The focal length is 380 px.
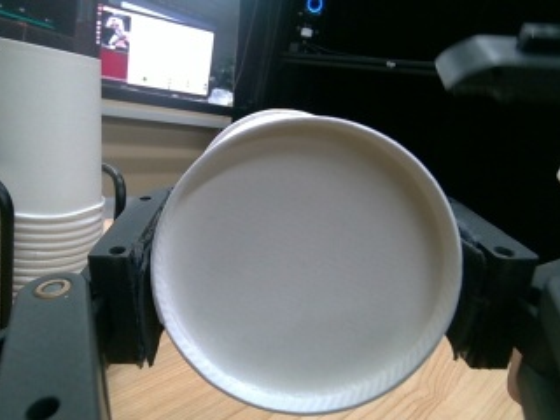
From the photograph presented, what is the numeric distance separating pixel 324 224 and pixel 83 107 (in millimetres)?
185

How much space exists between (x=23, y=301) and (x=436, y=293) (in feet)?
0.27

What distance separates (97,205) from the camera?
0.23m

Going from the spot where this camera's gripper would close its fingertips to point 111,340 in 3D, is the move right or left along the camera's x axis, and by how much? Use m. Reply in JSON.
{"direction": "left", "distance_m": 0.037}

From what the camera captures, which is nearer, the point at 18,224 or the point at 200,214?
the point at 200,214

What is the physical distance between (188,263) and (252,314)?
0.02 m

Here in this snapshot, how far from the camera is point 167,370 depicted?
26.3cm

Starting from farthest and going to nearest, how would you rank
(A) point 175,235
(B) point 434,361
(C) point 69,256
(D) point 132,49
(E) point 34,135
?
(D) point 132,49
(B) point 434,361
(C) point 69,256
(E) point 34,135
(A) point 175,235

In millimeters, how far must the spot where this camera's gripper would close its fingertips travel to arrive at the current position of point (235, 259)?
33

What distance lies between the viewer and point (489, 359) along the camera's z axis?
8.5cm

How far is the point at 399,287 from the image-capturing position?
0.275 feet

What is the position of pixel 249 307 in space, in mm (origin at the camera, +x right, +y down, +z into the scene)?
(-7, 21, 83)

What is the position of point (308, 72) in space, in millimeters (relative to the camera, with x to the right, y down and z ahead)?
(106, -522, 1453)

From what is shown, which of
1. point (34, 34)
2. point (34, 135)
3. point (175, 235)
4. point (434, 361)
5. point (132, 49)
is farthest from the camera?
point (132, 49)

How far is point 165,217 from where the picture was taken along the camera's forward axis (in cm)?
8.0

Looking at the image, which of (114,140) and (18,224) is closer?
(18,224)

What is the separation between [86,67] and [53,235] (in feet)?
0.32

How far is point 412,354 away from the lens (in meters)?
0.08

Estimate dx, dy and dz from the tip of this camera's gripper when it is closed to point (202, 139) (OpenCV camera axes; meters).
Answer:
(-0.392, -0.355, 1.759)

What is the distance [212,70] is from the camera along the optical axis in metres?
2.17

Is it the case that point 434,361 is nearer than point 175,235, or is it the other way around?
point 175,235

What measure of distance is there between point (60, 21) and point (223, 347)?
77.35 inches

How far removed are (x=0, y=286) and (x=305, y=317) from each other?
0.615ft

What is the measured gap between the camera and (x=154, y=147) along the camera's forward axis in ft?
5.54

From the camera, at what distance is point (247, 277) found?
8.3 centimetres

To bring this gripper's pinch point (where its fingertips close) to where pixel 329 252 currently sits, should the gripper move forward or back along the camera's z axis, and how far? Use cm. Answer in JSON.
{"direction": "back", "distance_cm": 2.8}

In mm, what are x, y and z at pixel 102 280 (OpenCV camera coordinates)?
(-36, 14, 74)
